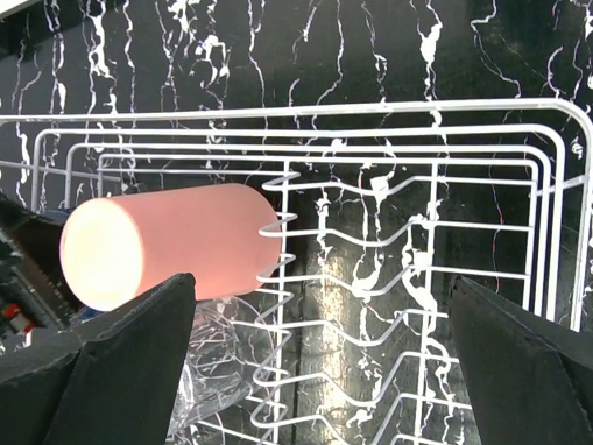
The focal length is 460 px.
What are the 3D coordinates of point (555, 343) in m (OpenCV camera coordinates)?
(0.051, 0.024, 0.086)

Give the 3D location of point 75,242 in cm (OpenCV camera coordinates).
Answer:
(-11.9, 1.1, 25.2)

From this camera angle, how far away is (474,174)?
1.022 feet

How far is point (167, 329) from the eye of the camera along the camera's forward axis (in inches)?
5.01

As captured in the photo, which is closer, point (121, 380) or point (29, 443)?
point (29, 443)

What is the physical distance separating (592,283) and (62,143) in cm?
48.8

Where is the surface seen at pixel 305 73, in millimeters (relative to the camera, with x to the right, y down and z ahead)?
(8, -118, 366)

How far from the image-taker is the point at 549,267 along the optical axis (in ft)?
0.944

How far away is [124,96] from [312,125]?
0.199 meters

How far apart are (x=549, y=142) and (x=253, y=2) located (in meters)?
0.260

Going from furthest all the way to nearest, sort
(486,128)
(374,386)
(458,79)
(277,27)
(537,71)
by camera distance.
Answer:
(277,27), (374,386), (458,79), (537,71), (486,128)

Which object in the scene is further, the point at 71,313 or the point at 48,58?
the point at 48,58

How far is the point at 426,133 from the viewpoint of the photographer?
1.065ft

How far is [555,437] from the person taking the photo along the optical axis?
0.078 metres

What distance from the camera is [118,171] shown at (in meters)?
0.447

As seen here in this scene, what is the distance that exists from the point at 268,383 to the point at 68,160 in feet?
1.040

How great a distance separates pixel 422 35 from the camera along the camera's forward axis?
1.077 ft

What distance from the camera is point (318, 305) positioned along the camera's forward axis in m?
0.360

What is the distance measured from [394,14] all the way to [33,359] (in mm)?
332

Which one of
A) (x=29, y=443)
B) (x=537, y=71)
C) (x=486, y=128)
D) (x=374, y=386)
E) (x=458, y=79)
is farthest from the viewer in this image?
(x=374, y=386)

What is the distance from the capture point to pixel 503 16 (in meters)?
0.305

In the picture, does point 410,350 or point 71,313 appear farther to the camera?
point 410,350

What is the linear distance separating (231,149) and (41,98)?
0.794 ft
